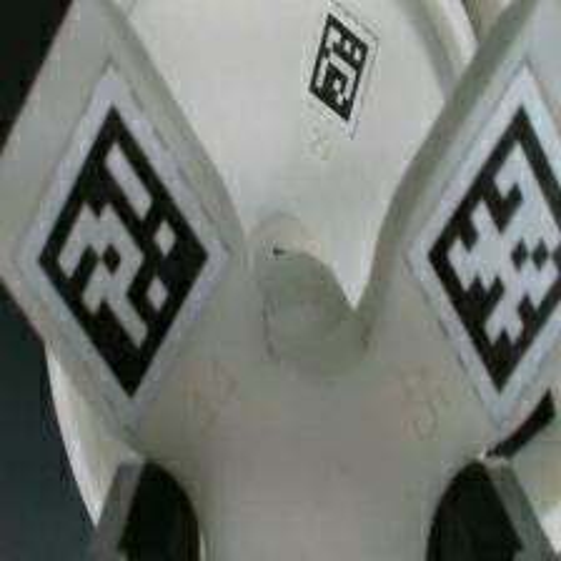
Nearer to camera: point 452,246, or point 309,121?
point 452,246

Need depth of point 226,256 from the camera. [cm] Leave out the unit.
6.3

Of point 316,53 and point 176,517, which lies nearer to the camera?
point 176,517

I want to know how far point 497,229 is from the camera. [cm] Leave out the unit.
6.2

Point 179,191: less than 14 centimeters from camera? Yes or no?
Yes

